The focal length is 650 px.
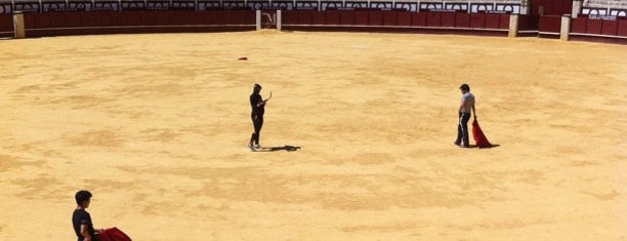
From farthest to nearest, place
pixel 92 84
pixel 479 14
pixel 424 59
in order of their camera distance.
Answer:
pixel 479 14, pixel 424 59, pixel 92 84

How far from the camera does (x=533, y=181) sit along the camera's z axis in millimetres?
10320

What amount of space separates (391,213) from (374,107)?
23.5ft

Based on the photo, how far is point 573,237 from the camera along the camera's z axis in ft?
26.4

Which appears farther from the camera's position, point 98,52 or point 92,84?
point 98,52

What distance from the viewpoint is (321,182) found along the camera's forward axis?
1023cm

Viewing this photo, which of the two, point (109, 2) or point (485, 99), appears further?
point (109, 2)

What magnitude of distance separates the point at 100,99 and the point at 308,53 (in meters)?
11.8

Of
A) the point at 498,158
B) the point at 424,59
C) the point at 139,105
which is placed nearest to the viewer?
the point at 498,158

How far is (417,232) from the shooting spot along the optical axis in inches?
324

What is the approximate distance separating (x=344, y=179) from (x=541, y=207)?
2.96 m

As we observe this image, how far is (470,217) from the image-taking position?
875 cm

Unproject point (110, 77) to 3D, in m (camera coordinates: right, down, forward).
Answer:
(-6.30, -1.33, 20.20)

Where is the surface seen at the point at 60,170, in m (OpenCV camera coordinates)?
(-4.14, 0.82, 10.69)

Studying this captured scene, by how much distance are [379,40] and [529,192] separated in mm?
24223

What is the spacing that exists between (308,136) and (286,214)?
14.1ft

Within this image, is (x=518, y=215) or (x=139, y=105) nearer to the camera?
(x=518, y=215)

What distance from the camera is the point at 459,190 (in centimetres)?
986

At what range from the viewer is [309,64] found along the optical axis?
23.5 metres

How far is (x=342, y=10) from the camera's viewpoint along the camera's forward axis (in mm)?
38062

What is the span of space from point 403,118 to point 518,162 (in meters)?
3.72

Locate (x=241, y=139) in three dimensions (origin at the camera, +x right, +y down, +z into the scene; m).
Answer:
(-1.41, 0.38, 12.73)

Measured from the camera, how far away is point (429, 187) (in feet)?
32.8
